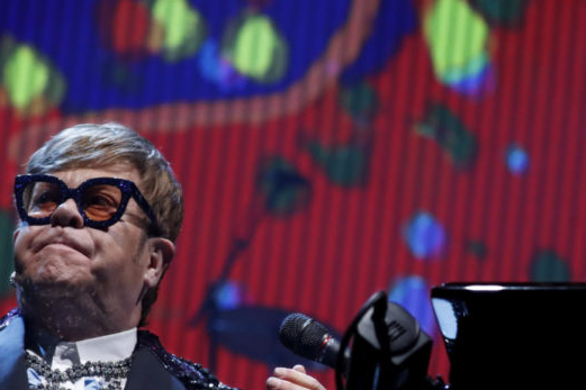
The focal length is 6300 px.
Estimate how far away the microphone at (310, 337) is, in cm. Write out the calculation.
Opposite edges: (279, 326), (338, 355)
Physical span across the view: about 7.3 cm
Span in pixels = sqrt((338 - 279)^2 + (355 - 326)^2) = 66 px
Depth = focal length * physical span / span in pixels = 6300 * 7.3 / 66 = 696.8 cm
